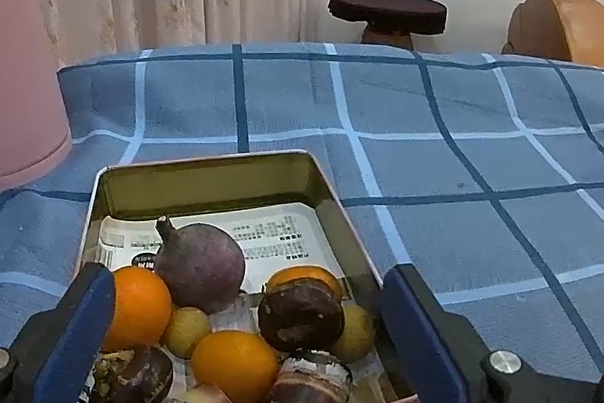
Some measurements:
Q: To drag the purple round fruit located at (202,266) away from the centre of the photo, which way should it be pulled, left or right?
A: left
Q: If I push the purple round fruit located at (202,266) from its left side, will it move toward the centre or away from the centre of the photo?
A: toward the centre
